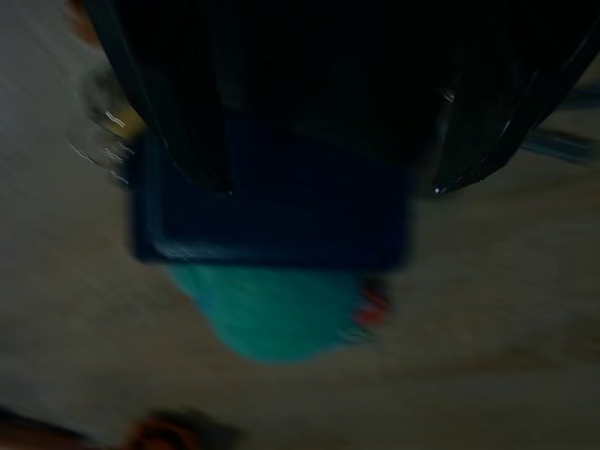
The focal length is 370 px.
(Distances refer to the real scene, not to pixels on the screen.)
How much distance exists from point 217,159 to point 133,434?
36.6cm

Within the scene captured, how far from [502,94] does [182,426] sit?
0.397m

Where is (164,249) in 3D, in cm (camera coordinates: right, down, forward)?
(-5.1, 0.7, 13.7)

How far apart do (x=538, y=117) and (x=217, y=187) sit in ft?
0.248

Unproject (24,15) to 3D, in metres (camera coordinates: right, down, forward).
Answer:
(-0.113, -0.088, 0.150)

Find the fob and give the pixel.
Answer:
[277, 313]

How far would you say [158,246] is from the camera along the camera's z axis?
0.449 feet

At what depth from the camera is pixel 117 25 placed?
6.2 cm

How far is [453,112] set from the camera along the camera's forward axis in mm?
97

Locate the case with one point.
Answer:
[271,219]

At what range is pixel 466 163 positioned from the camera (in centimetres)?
9.0

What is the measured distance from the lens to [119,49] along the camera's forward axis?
6.4 centimetres

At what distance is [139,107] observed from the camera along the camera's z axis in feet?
0.237

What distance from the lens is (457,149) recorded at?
0.310 ft

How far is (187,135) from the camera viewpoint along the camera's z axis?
77 mm
